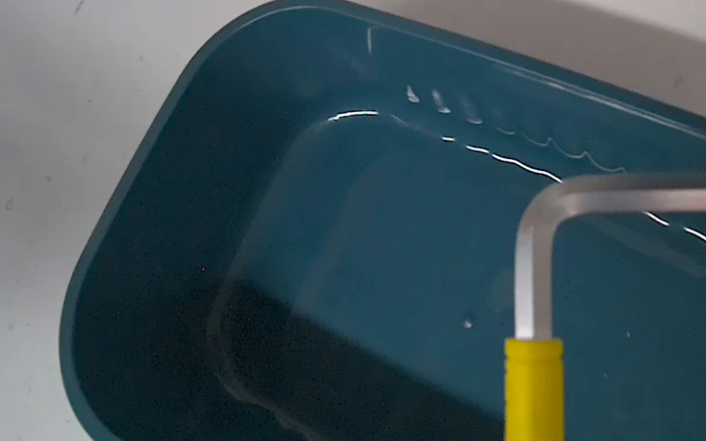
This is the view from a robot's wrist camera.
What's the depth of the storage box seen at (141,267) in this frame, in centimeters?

approx. 26.0cm

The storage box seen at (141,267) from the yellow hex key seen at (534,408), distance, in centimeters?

approx. 20.2cm

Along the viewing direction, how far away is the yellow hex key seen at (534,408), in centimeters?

approx. 8.5cm

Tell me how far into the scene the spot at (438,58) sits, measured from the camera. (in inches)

approx. 9.0in

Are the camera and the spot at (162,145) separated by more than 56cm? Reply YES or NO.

NO

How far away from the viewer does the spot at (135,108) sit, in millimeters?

approx. 353mm

